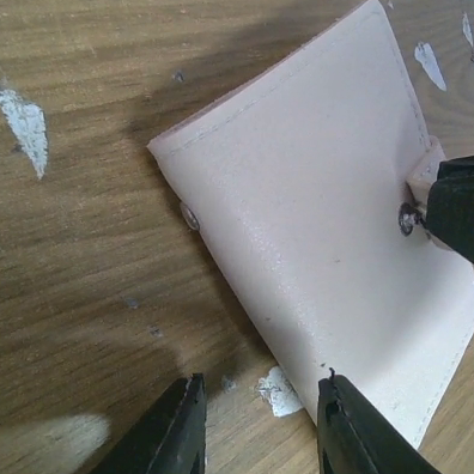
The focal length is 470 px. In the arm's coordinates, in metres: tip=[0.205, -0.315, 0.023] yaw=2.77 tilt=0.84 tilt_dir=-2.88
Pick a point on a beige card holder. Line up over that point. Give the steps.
Beige card holder: pixel (290, 170)
Spot straight below the gripper: (221, 391)
Error right in the picture ~ 0.007 m
Error up in the picture ~ 0.049 m
Picture right, in the arm's axes = (cos(yaw), sin(yaw)) = (cos(2.77), sin(2.77)) = (-0.932, 0.363)
Picture up, in the arm's axes = (-sin(yaw), cos(yaw)) = (-0.363, -0.932)
Move = error right * picture right + error up * picture up = 0.007 * (-0.932, 0.363) + 0.049 * (-0.363, -0.932) = (-0.024, -0.043) m
Target = tip + move = (0.205, -0.315) + (-0.024, -0.043) = (0.181, -0.358) m
Length of the move = sqrt((-0.024)**2 + (-0.043)**2) = 0.049 m
Lined up already (within 0.02 m)? 0.049 >= 0.02, so no
